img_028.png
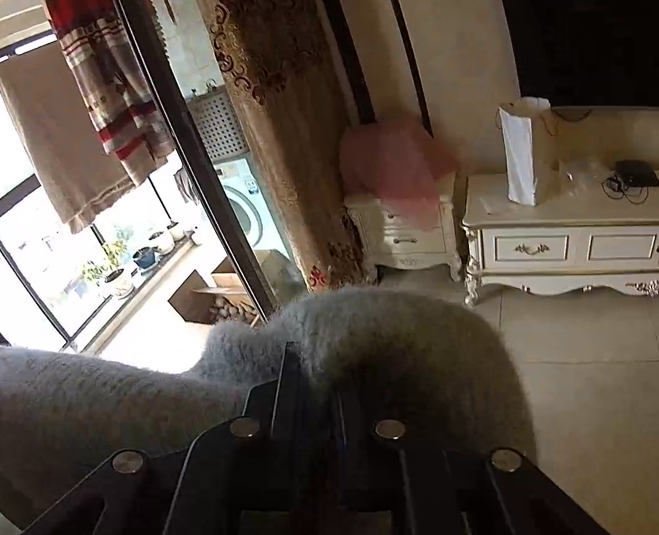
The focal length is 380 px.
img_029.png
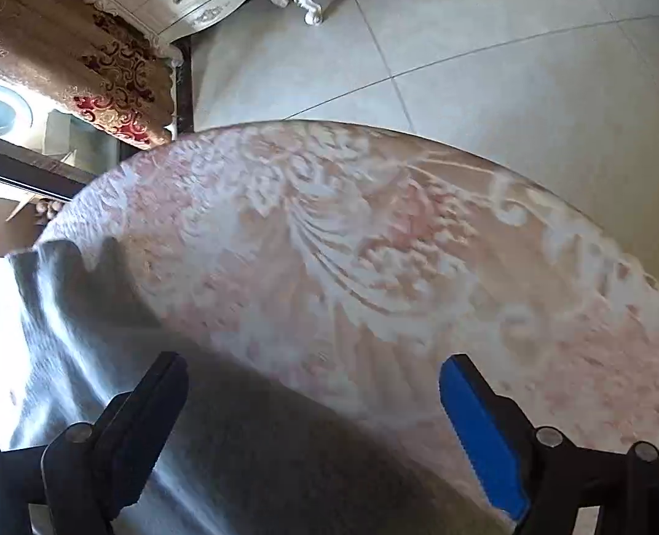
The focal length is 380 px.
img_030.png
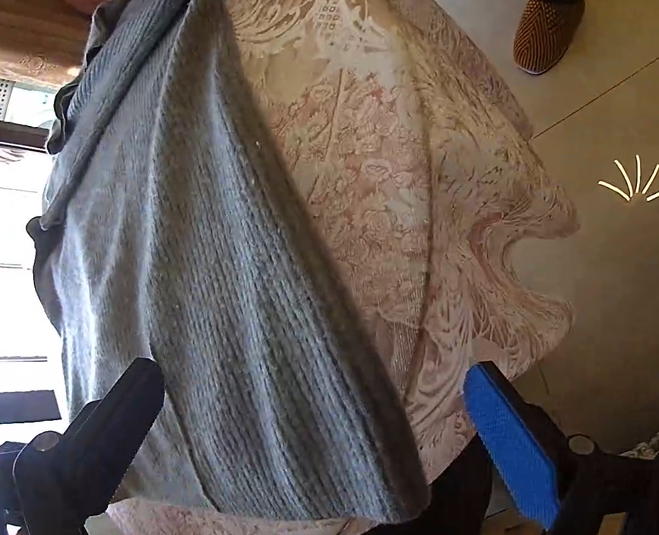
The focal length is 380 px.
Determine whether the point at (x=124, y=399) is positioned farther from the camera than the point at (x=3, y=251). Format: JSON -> {"estimate": false}
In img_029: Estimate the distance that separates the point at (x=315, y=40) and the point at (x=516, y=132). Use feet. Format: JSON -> {"estimate_ft": 2.3}
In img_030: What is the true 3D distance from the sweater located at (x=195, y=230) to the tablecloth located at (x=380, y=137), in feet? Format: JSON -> {"estimate_ft": 0.4}
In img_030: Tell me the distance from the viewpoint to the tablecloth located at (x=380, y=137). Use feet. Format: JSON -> {"estimate_ft": 0.5}
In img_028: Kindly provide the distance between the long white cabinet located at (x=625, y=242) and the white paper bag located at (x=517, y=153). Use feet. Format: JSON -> {"estimate_ft": 2.1}
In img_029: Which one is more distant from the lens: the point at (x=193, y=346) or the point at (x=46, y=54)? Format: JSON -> {"estimate": "point at (x=46, y=54)"}
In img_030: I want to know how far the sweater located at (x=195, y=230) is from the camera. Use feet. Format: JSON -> {"estimate_ft": 0.7}
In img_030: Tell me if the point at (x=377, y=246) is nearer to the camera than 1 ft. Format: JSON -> {"estimate": true}
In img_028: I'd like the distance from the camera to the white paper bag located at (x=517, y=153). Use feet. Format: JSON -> {"estimate_ft": 4.6}
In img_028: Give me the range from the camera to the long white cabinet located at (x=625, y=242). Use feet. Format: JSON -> {"estimate_ft": 4.2}
